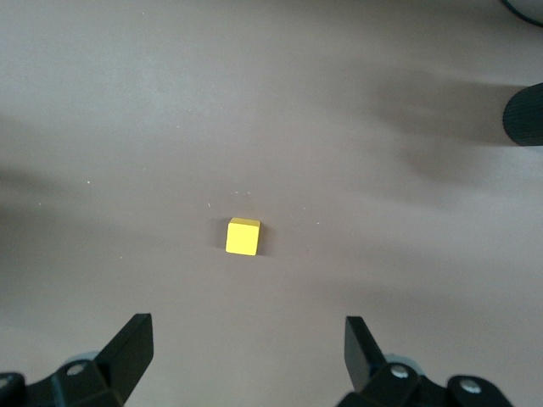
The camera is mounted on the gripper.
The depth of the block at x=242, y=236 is 53.6 cm.
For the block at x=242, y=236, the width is 5.3 cm.
